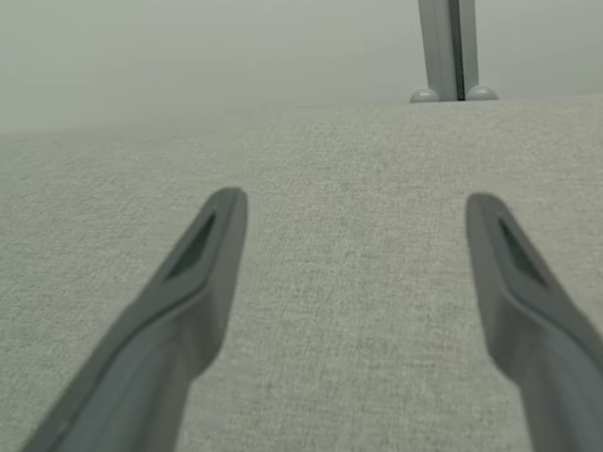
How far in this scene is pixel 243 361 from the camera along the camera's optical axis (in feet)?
0.734

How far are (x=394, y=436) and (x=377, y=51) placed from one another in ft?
1.858

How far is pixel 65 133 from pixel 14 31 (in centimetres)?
44.3

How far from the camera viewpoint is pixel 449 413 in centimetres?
18.5

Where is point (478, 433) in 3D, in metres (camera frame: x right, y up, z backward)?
(0.056, -0.066, -0.177)

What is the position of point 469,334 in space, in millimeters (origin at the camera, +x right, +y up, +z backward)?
(63, -40, -207)

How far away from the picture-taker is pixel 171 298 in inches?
3.29

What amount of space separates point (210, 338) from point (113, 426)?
22mm

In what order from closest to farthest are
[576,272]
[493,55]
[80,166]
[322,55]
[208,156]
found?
[576,272], [208,156], [80,166], [493,55], [322,55]

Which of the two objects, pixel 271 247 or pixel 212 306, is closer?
pixel 212 306

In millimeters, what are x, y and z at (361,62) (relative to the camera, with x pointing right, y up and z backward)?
(76, 209, -684)

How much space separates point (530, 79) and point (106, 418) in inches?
26.31

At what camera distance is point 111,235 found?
0.324m

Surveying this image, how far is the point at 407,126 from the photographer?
14.40 inches

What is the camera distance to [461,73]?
2.218ft

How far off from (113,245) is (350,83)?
0.469 metres

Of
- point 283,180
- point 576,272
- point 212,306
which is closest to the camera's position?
point 212,306

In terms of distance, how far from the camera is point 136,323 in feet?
0.263

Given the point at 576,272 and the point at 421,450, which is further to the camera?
the point at 576,272

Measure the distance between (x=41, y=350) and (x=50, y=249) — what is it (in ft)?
0.268

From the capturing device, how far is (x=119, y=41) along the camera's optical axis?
0.779 m

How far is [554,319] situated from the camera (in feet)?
0.247

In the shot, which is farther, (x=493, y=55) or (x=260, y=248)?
(x=493, y=55)
